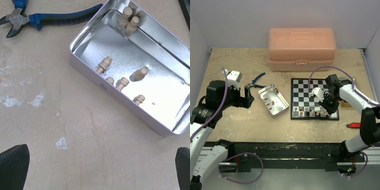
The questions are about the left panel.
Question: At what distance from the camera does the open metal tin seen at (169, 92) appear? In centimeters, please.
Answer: About 39.2 centimeters.

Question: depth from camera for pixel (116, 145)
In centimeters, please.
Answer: About 37.1 centimeters.

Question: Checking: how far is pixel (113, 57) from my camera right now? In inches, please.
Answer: About 15.5 inches.

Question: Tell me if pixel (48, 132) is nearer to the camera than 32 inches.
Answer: Yes.

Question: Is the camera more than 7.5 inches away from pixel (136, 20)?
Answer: Yes.

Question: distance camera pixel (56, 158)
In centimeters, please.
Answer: About 35.9 centimeters.

